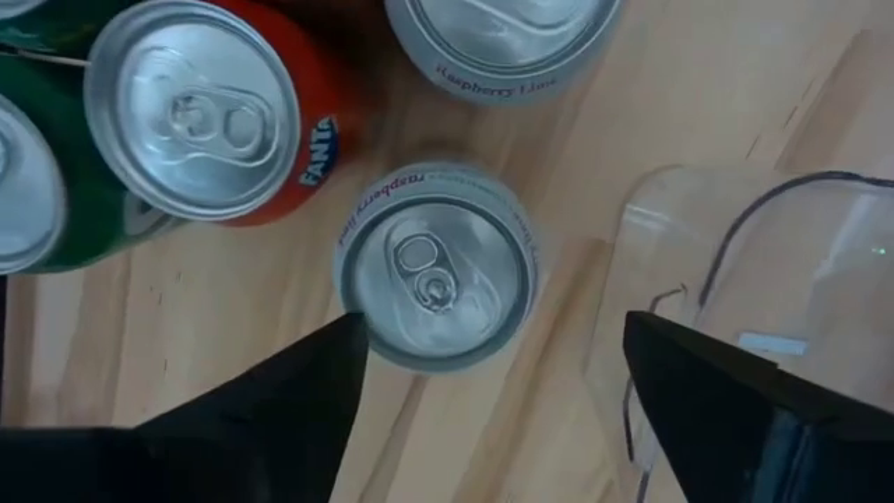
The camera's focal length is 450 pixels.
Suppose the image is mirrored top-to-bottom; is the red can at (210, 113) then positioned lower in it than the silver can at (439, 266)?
Yes.

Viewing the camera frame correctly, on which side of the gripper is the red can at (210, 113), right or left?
Left.

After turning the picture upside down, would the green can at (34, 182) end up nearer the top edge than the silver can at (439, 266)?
No.

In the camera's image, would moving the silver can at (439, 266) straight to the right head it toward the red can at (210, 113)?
No.

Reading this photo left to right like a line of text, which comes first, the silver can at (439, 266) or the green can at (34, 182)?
The green can.

